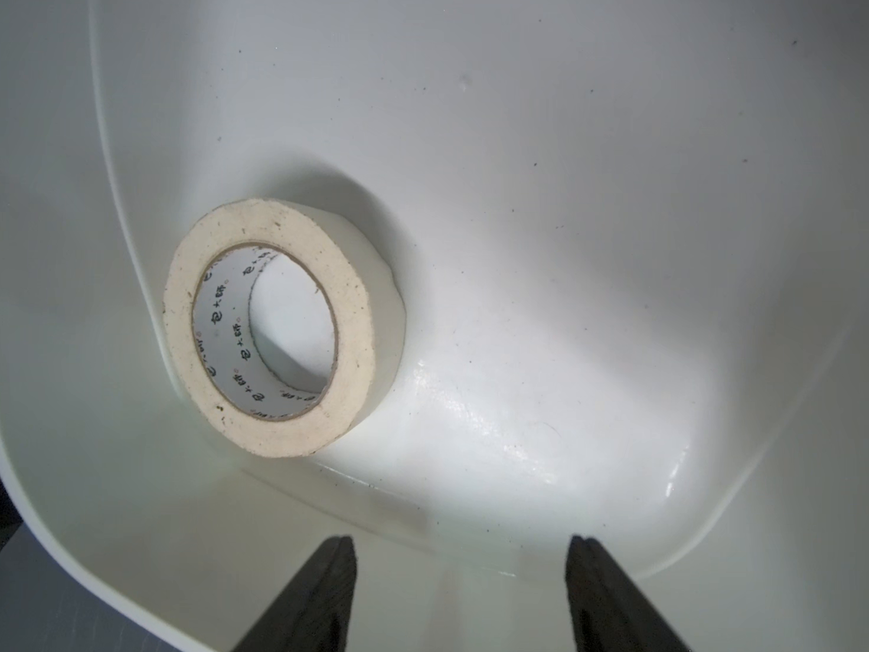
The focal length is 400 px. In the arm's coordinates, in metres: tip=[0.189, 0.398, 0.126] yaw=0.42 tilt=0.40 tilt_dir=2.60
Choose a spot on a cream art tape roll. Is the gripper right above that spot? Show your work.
Cream art tape roll: pixel (278, 419)
Going straight down, the gripper lands at: (520, 414)
Error right in the image: about -0.106 m
Error up in the image: about 0.003 m
Image right, in the arm's axes = (cos(yaw), sin(yaw)) = (cos(0.42), sin(0.42)) = (0.913, 0.408)
Image up, in the arm's axes = (-sin(yaw), cos(yaw)) = (-0.408, 0.913)
Move = error right * image right + error up * image up = -0.106 * (0.913, 0.408) + 0.003 * (-0.408, 0.913) = (-0.098, -0.041) m
New position = tip + move = (0.189, 0.398) + (-0.098, -0.041) = (0.091, 0.357) m
Length of the move = sqrt((-0.098)^2 + (-0.041)^2) = 0.106 m
Lined up (within 0.02 m)? 0.106 >= 0.02, so no
